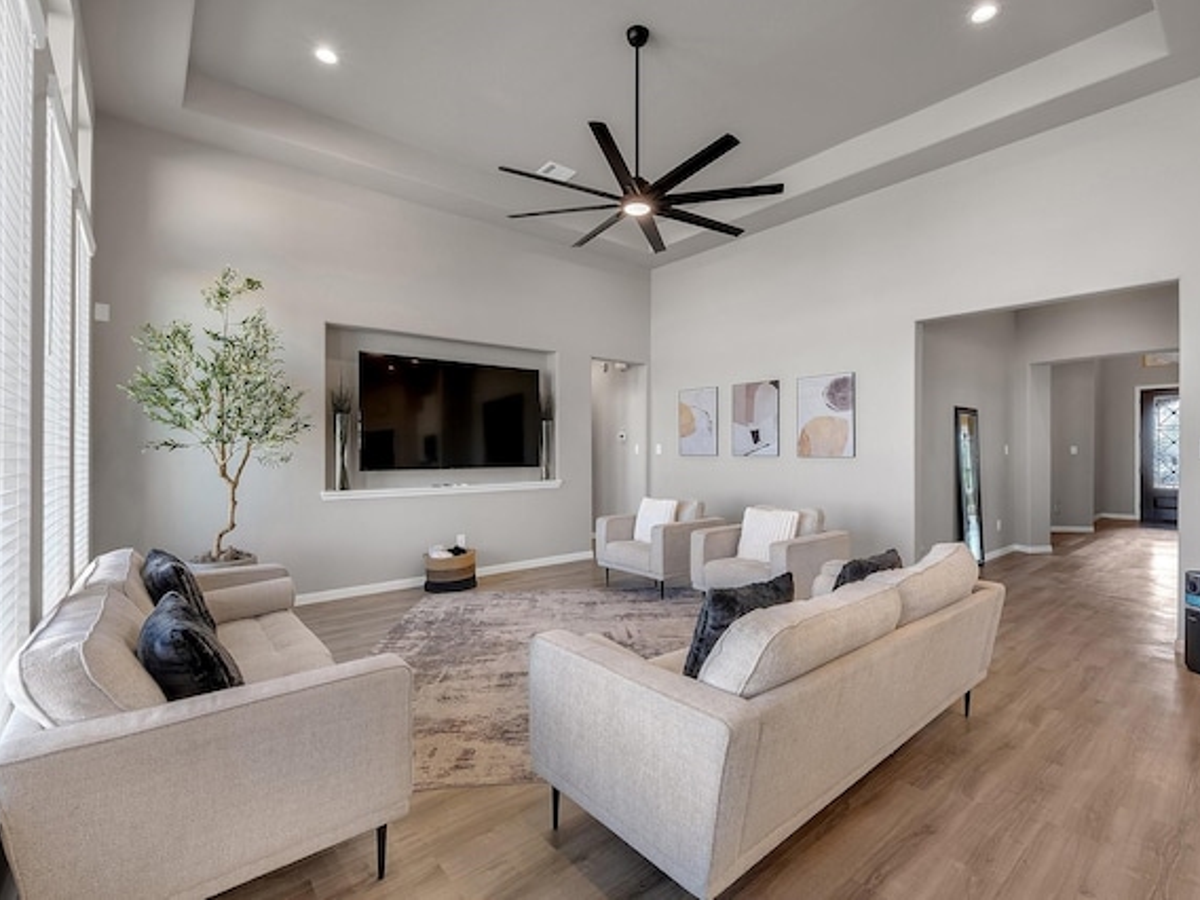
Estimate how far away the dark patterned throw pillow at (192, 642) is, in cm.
156.5
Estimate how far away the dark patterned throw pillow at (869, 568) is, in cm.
235.2
